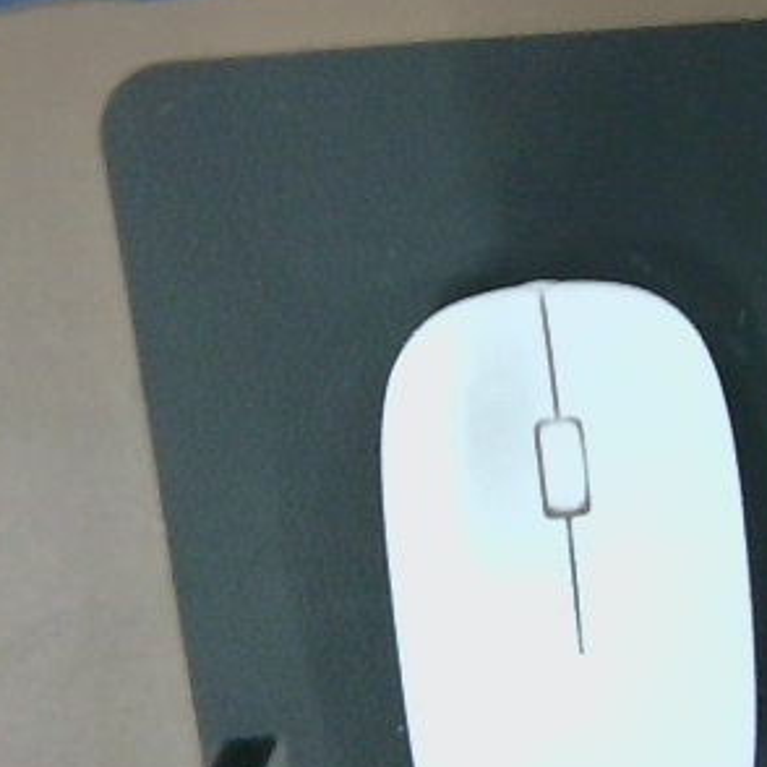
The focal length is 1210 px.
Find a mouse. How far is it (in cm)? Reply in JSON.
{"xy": [567, 559], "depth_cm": 19.3}
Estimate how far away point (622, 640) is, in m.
0.197
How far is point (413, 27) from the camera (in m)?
0.190
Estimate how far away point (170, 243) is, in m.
0.194
